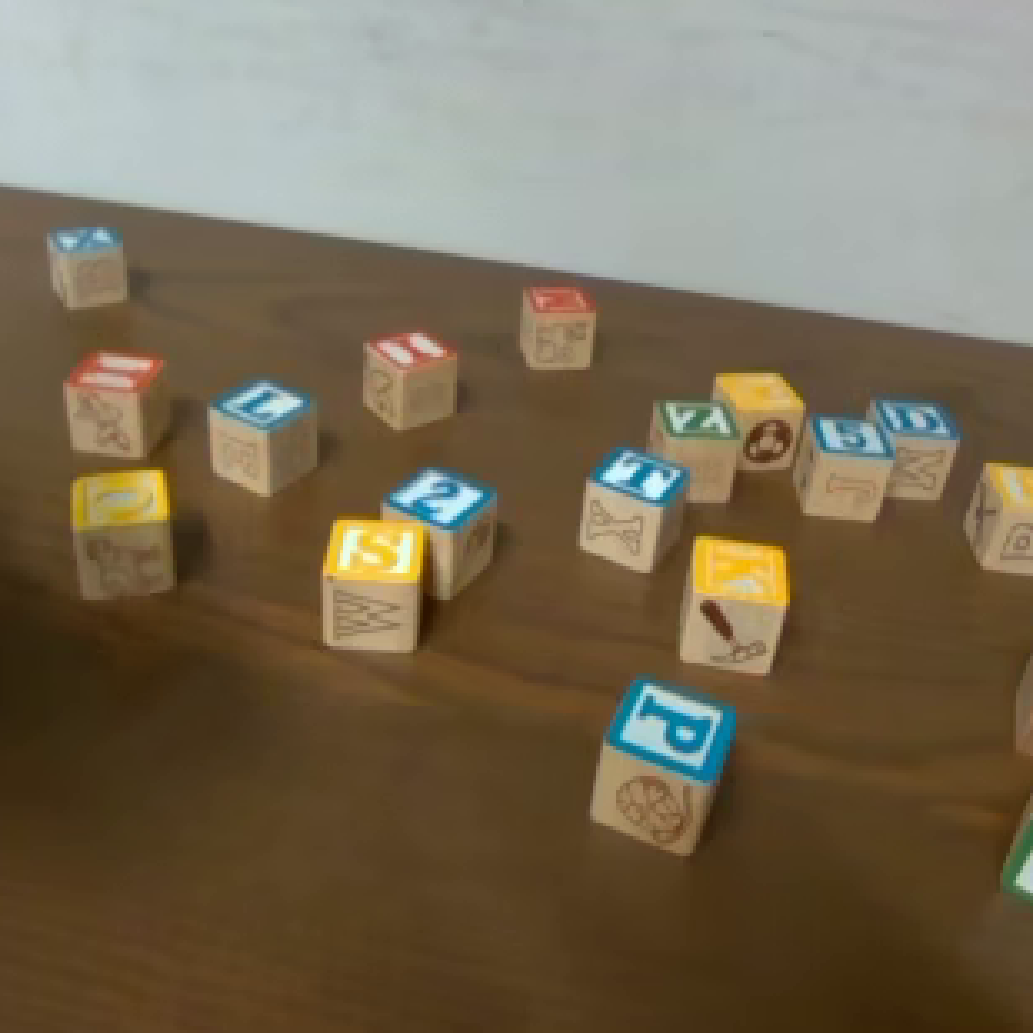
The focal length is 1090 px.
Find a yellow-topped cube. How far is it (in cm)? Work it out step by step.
Pixel: (118, 501)
Edge pixels: (119, 471), (126, 594)
Size in the image = √((126 - 119)² + (594 - 471)²) = 123 px
Physical size ≈ 4.1 cm
Distance from the camera = focal length × physical size / size in the image = 1090 × 4.1 / 123 = 36.3 cm
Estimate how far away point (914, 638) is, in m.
0.378
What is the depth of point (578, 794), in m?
0.308
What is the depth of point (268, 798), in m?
0.298
